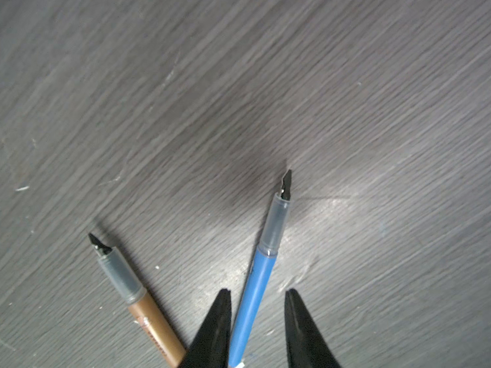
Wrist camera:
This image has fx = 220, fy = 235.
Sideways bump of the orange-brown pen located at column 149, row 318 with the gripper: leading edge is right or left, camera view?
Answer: left
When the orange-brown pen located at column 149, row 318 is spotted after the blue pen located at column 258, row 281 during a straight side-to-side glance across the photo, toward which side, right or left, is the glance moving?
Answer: left
